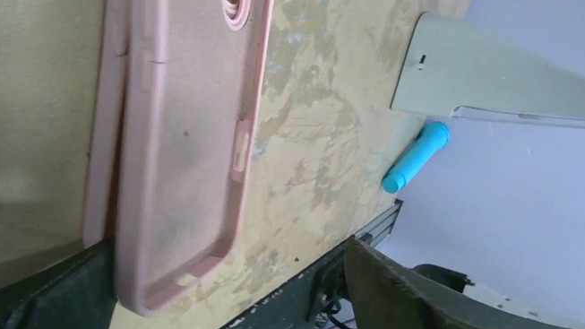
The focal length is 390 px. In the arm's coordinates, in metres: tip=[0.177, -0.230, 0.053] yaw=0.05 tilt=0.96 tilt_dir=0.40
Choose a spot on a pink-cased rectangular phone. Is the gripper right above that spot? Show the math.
Pink-cased rectangular phone: pixel (201, 4)
Spot straight below the gripper: (176, 217)
Offset right in the image ≈ 0.026 m
Offset up in the image ≈ 0.080 m
Image right, in the arm's axes = (cos(yaw), sin(yaw)) = (cos(0.05), sin(0.05)) = (0.999, 0.050)
Image up, in the arm's axes = (-sin(yaw), cos(yaw)) = (-0.050, 0.999)
Move = offset right × image right + offset up × image up = 0.026 × (0.999, 0.050) + 0.080 × (-0.050, 0.999) = (0.022, 0.081) m
Goal = tip + move = (0.177, -0.230) + (0.022, 0.081) = (0.199, -0.149) m
Length of the move = √(0.022² + 0.081²) = 0.084 m
Lined up (within 0.02 m)? 0.084 ≥ 0.02, so no
